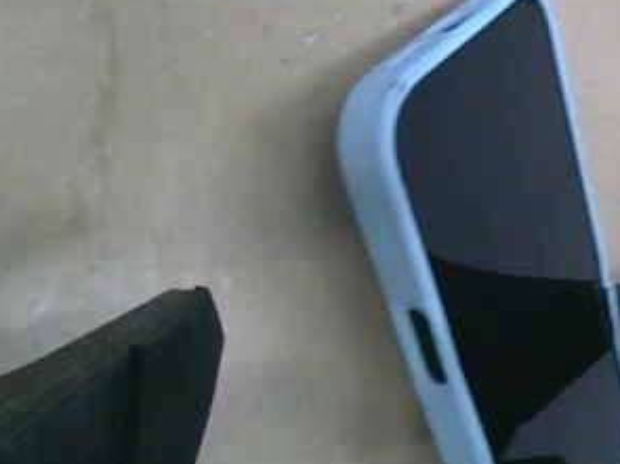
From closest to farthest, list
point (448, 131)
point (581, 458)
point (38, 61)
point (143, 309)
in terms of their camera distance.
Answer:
point (143, 309) → point (38, 61) → point (448, 131) → point (581, 458)

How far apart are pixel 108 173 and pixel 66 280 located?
0.82 inches

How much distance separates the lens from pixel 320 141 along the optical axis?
19.4 cm

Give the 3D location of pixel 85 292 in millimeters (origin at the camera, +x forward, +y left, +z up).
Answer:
(180, 40, -11)

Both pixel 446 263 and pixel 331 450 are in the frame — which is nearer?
pixel 446 263

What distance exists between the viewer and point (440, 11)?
0.654 feet

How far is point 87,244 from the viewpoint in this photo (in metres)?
0.177

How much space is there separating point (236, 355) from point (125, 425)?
0.081 metres

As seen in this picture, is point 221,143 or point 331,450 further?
point 331,450

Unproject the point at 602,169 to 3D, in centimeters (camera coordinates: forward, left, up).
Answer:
(23.8, -8.0, 1.7)

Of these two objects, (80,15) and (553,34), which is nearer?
(80,15)

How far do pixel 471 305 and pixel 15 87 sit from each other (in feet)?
0.322

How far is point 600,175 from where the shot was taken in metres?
0.239

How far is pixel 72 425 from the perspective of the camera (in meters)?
0.106

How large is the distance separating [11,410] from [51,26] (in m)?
0.084

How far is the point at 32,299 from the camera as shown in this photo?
17.6 centimetres

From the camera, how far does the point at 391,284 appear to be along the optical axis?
184 mm

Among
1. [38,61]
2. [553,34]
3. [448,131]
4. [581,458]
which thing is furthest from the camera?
[581,458]

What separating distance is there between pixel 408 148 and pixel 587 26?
7.8cm

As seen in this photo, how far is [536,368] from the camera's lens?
21.5 centimetres

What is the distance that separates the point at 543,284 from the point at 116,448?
12.6 centimetres

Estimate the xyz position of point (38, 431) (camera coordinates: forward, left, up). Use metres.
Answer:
(0.099, 0.026, -0.020)

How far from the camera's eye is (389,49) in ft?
0.642
